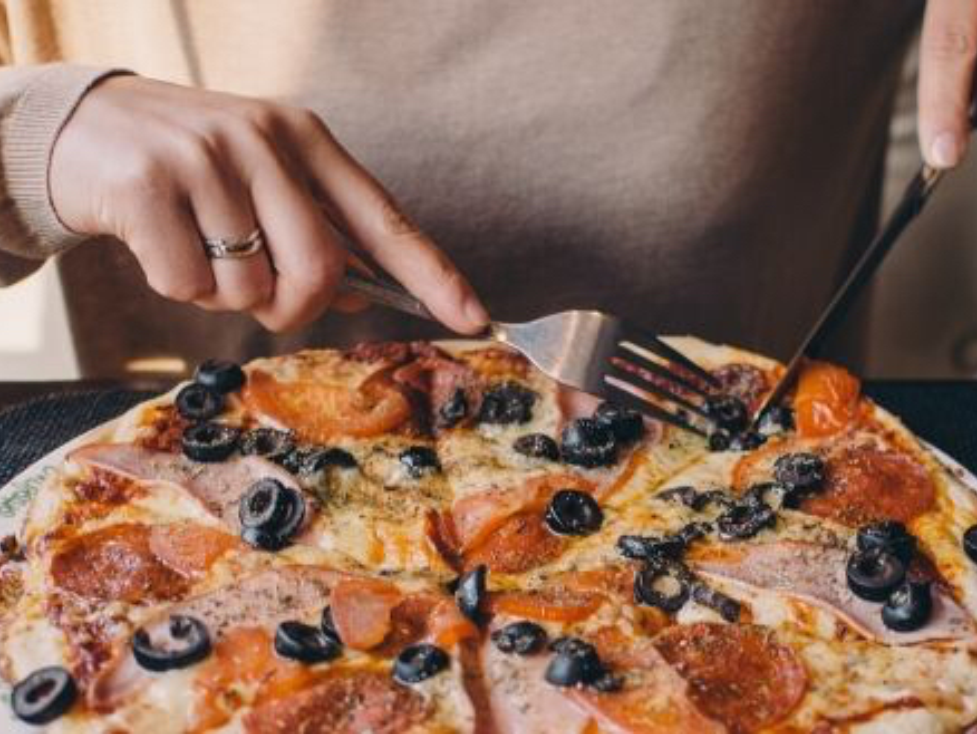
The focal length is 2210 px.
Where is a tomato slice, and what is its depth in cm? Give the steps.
Location: (329, 407)
Edges: (242, 398), (409, 413)
Apparent span = sqrt((409 - 242)^2 + (413 - 398)^2) = 168 px
True span ≈ 5.4 cm
Distance from the camera = focal length * true span / apparent span = 2210 * 5.4 / 168 = 71.0 cm
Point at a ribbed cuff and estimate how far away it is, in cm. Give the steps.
Location: (39, 148)
Edges: (43, 255), (56, 65)
Apparent span = sqrt((56 - 43)^2 + (255 - 65)^2) = 190 px
True span ≈ 5.9 cm
Distance from the camera = focal length * true span / apparent span = 2210 * 5.9 / 190 = 68.6 cm
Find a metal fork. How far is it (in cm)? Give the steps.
Location: (587, 355)
Edges: (346, 275), (708, 396)
Apparent span = sqrt((708 - 346)^2 + (396 - 275)^2) = 382 px
True span ≈ 12.0 cm
Distance from the camera = focal length * true span / apparent span = 2210 * 12.0 / 382 = 69.4 cm
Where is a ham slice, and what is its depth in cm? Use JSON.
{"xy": [830, 590], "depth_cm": 63.0}
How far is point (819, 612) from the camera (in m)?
0.625
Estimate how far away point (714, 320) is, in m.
0.886
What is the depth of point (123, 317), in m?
0.894
